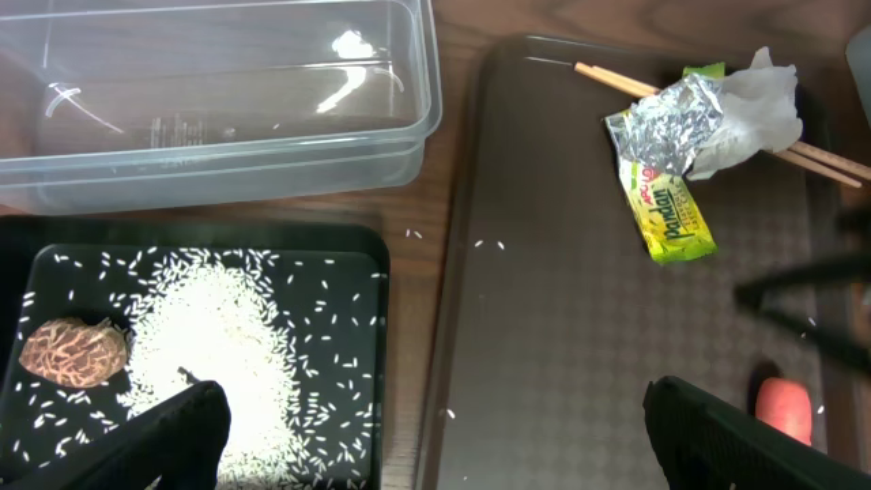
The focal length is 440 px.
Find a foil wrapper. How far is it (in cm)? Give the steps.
Position in the image: (660, 129)
Endpoints: (657, 95), (692, 162)
Size in the image = √((692 - 657)² + (162 - 95)²) = 76 px
True size ≈ 5.7 cm
Depth = focal length × true size / size in the image = 440 × 5.7 / 76 = 33.0 cm
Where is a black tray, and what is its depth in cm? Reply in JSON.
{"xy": [309, 244], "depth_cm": 32.7}
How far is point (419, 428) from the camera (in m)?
0.301
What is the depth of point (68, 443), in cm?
29.0
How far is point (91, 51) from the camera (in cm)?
32.8
